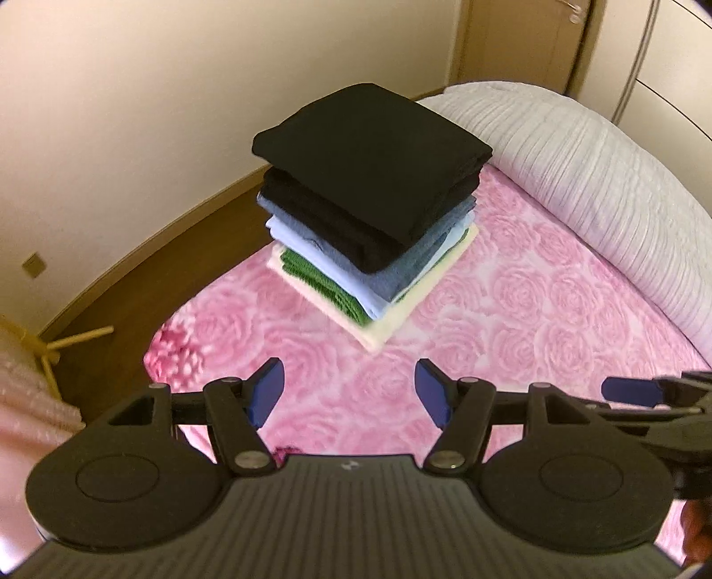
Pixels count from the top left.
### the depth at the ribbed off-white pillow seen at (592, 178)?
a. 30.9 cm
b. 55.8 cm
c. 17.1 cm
b

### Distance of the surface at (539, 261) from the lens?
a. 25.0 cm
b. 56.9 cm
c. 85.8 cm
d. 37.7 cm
b

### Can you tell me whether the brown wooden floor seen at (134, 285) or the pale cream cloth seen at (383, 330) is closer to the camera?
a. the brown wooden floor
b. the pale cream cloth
b

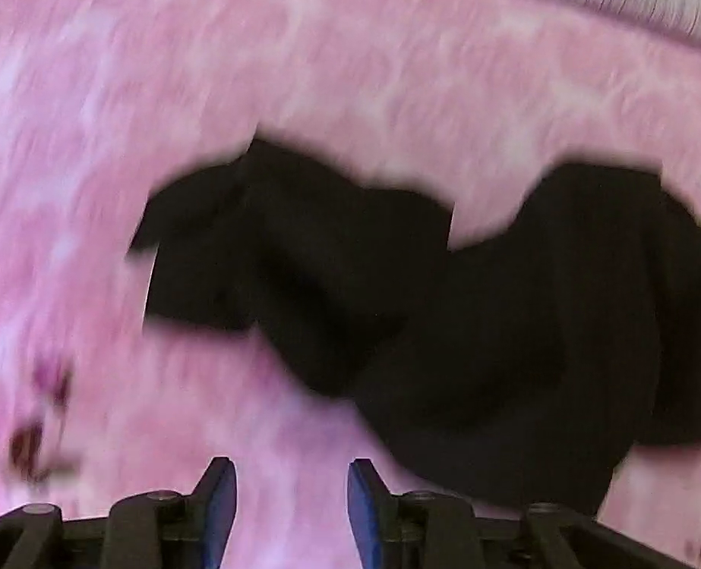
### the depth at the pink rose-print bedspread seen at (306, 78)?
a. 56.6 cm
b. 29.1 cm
a

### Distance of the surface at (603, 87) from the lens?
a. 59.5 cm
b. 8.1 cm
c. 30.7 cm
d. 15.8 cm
a

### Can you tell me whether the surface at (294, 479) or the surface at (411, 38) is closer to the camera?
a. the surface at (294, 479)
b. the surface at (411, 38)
a

